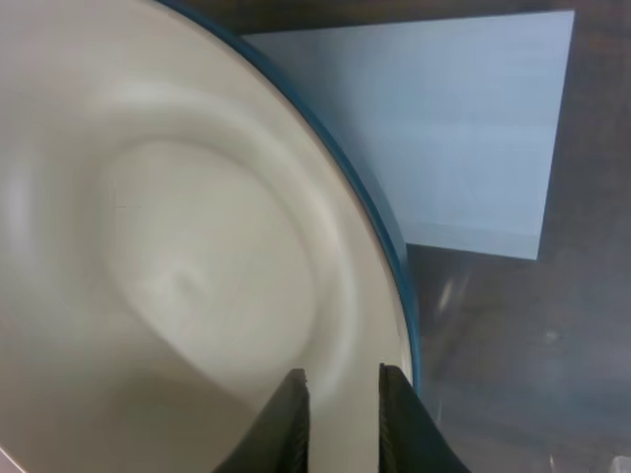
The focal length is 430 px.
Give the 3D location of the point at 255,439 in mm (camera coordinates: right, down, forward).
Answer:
(-9, 32, 67)

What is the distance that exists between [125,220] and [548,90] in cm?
17.7

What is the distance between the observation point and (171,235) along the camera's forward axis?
0.629 feet

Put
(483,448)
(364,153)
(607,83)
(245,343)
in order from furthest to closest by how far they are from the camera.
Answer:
(245,343)
(483,448)
(364,153)
(607,83)

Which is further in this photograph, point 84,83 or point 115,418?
point 115,418

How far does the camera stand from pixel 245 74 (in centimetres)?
13.9

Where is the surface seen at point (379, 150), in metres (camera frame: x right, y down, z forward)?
(0.022, -0.030, 0.146)

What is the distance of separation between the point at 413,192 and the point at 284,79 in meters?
0.059

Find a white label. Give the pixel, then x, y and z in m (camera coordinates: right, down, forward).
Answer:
(468,132), at (0.048, -0.033, 0.131)

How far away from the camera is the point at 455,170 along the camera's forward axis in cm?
13.7

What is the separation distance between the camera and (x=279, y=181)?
6.26 inches

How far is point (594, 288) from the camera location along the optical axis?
132mm

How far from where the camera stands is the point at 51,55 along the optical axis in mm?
155

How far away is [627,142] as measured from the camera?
0.114 meters

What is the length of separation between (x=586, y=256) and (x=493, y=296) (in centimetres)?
3.2

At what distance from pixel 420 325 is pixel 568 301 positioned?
0.053 metres

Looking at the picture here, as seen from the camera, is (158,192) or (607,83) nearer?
(607,83)

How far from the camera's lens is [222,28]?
0.500ft
